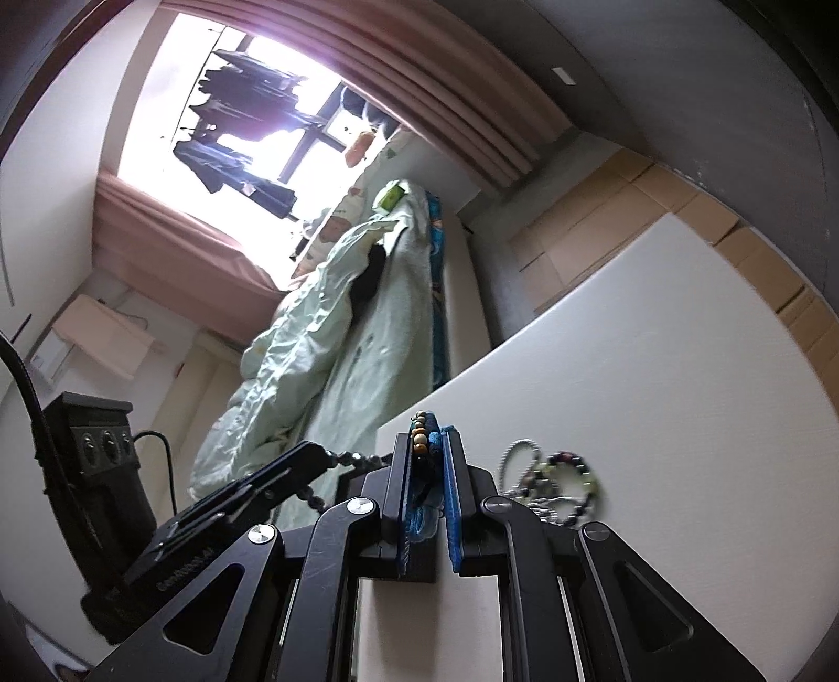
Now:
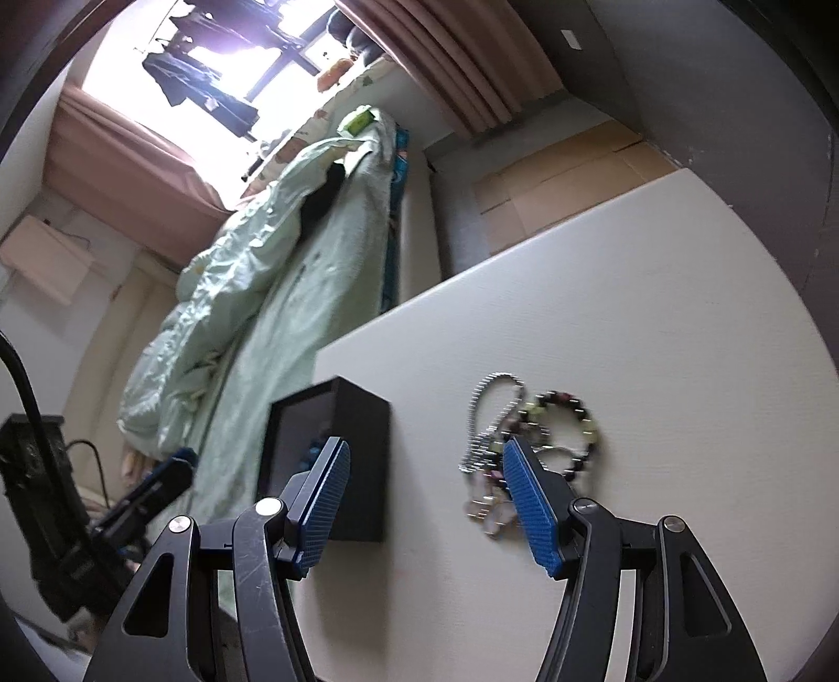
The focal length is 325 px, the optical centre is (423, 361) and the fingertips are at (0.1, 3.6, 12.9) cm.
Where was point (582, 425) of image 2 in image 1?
[583, 478]
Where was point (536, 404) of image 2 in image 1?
[548, 463]
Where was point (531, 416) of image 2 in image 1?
[545, 474]
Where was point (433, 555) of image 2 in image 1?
[473, 591]
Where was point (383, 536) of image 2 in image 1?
[435, 577]
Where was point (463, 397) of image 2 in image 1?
[493, 462]
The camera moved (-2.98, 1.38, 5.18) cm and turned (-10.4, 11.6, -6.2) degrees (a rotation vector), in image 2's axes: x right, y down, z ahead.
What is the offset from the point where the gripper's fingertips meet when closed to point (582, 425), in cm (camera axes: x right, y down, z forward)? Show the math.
In image 1: (583, 478)
Lens distortion: noticeable, but triangulation still works here
With the camera's turn undone = (583, 478) rotated by (10.4, -11.6, 6.2) degrees = (494, 420)
Parallax in x = 494 - 582 = -88 px
Pixels from centre = 494 - 423 = 71 px
Depth = (focal length * move right - pixels from centre * move ahead) / parallax = (325 * (-2.98) - 71 * 5.18) / (-88) = (-968.5 - 367.78) / (-88) = -1336.28 / (-88) = 15.2 cm
Right of the camera ~ 8.3 cm
Down from the camera ~ 3.3 cm
From the fingertips = (right, down, depth) - fingertips = (8.3, 3.3, 15.2) - (0.1, 3.6, 12.9) = (8.2, -0.3, 2.3) cm
Between the fingers? no
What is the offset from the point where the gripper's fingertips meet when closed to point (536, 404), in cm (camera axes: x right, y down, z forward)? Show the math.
In image 1: (548, 463)
Lens distortion: too large to triangulate
Depth ~ 18.3 cm
Right of the camera ~ 6.7 cm
Down from the camera ~ 2.5 cm
From the fingertips = (right, down, depth) - fingertips = (6.7, 2.5, 18.3) - (0.1, 3.6, 12.9) = (6.6, -1.1, 5.4) cm
Between the fingers? no
